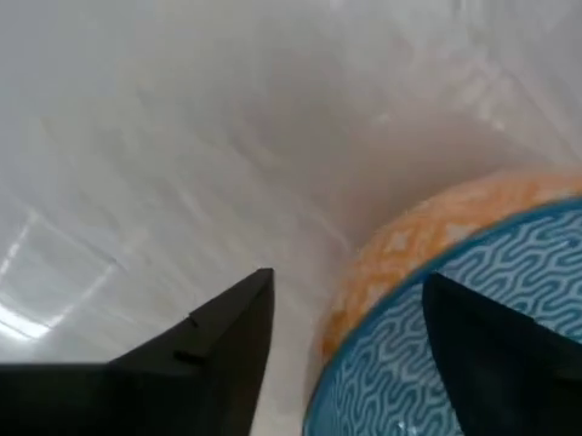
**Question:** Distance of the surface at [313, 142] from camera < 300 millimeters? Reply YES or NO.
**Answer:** YES

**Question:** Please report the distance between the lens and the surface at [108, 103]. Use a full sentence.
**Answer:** The estimated depth of the surface at [108, 103] from the camera is 117 millimeters.

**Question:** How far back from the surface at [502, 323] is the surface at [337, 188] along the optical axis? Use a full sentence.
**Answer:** Along the optical axis, the surface at [337, 188] is offset behind the surface at [502, 323] by 59 millimeters.

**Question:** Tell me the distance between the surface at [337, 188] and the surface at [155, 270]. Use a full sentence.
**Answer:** A straight line from the surface at [337, 188] to the surface at [155, 270] would be 67 millimeters long.

